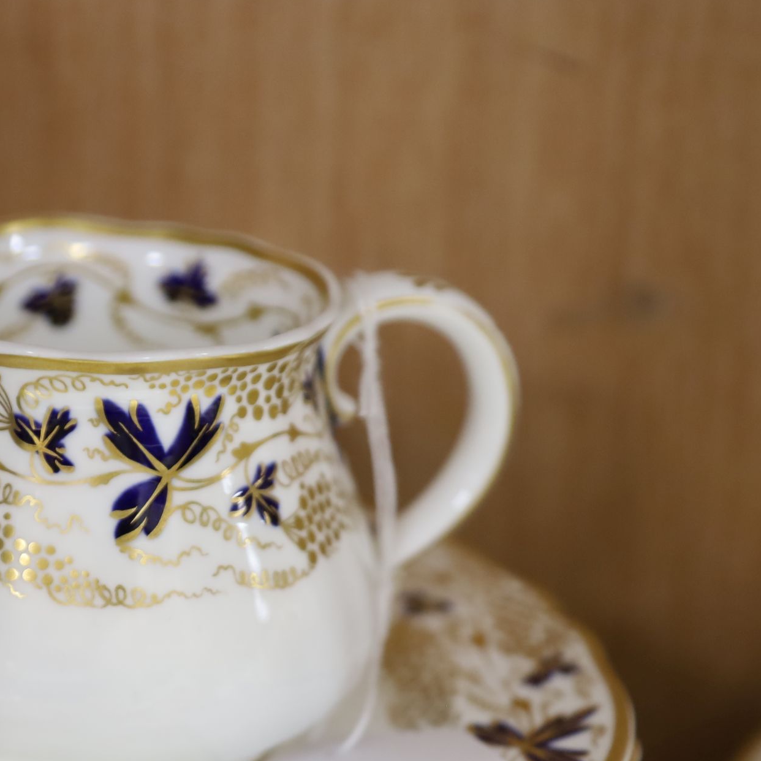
Q1. How far away from the viewer does the string attached to tag at (379, 498) sit? Use cm. Format: JSON
A1. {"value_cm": 47}

Q2. Of the surface at (440, 128) and the surface at (201, 538), which has the smaller depth? Format: JSON
A2. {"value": "surface at (201, 538)"}

Q3. Where along the depth axis is the surface at (674, 418), counting from the camera? Use cm. Format: JSON
A3. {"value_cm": 57}

Q4. Depth reading at the surface at (695, 370)? Use cm. Format: JSON
A4. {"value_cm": 57}

Q5. need distance the string attached to tag at (379, 498) to the surface at (201, 538)
Use cm. Format: JSON
A5. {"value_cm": 6}

